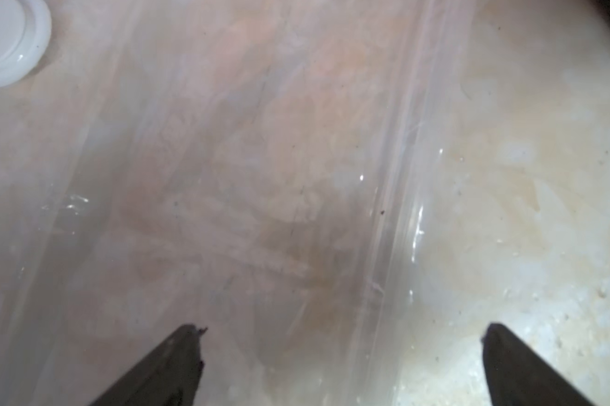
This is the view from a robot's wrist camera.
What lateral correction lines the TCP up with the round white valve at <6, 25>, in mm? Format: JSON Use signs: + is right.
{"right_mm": -187}
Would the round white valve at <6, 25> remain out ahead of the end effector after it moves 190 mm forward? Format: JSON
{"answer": false}
